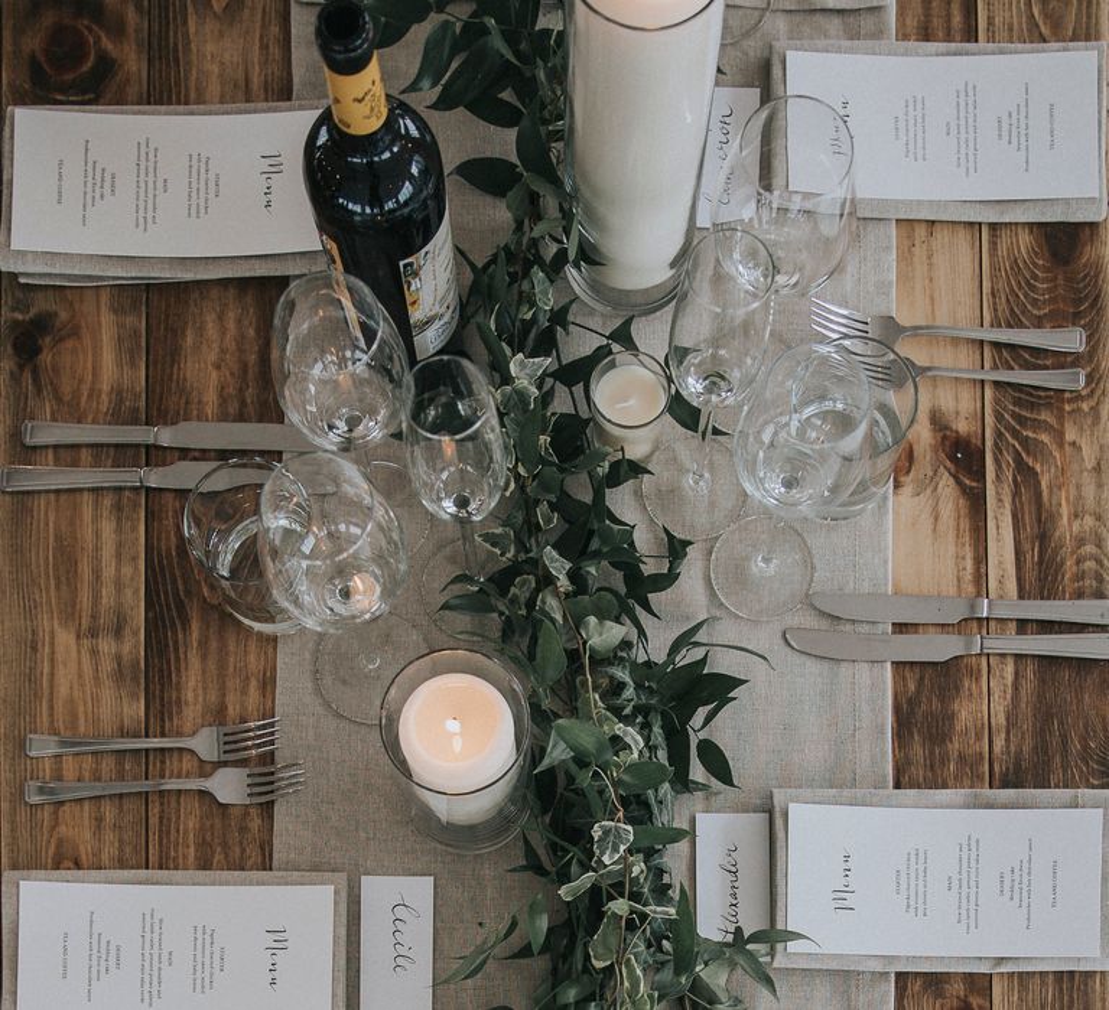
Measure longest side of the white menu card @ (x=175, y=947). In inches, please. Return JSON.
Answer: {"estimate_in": 7.8}
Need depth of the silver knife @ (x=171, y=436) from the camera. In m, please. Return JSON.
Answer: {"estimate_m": 1.163}
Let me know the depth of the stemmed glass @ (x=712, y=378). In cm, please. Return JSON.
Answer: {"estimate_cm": 109.0}
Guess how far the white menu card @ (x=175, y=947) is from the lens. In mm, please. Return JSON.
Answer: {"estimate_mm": 1110}
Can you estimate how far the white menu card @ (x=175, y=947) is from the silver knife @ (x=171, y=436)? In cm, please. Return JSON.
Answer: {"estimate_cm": 33.3}
